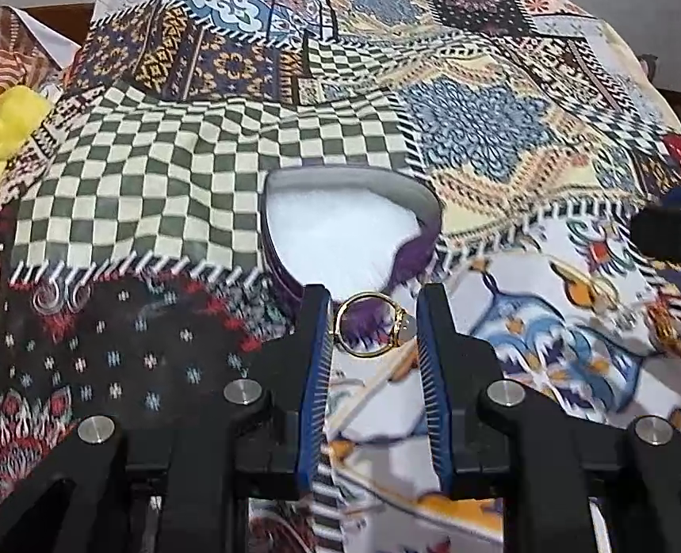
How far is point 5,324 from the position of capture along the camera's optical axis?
23.6 cm

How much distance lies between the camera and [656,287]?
233 millimetres

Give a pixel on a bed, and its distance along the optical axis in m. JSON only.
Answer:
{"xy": [535, 112], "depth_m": 0.352}

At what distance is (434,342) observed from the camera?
0.102 metres

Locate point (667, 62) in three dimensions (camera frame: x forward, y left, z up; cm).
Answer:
(164.5, -145.8, 88.3)

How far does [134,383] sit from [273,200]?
0.125m

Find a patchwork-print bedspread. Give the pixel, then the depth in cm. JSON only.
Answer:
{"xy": [233, 134], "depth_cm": 32.9}

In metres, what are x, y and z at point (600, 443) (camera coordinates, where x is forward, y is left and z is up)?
(0.073, -0.043, -0.031)

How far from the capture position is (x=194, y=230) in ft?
0.885

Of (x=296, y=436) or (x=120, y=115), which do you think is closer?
(x=296, y=436)

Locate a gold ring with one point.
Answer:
(373, 327)

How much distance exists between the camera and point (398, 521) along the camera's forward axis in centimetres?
16.3

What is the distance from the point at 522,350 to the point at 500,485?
14.0cm

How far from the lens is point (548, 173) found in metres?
0.306

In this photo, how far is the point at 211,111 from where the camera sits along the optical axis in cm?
33.7

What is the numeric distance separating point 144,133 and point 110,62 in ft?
0.578

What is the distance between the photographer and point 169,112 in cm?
32.6

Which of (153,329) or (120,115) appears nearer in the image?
(153,329)

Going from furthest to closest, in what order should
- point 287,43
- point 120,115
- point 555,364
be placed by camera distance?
point 287,43 > point 120,115 > point 555,364

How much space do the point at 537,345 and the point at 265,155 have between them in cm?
20.8

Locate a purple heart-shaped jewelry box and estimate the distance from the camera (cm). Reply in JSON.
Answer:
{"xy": [351, 234], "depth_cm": 25.9}
